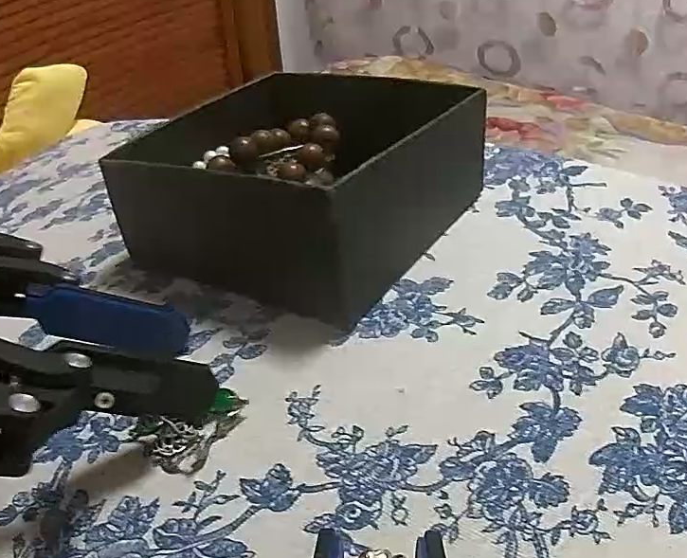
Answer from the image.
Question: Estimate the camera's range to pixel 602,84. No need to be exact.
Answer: about 73 inches

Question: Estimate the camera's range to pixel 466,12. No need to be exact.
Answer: about 77 inches

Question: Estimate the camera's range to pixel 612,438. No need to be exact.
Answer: about 6 inches

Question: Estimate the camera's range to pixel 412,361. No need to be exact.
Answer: about 8 inches

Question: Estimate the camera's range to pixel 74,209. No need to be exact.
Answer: about 14 inches

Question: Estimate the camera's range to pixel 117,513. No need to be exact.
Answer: about 6 inches

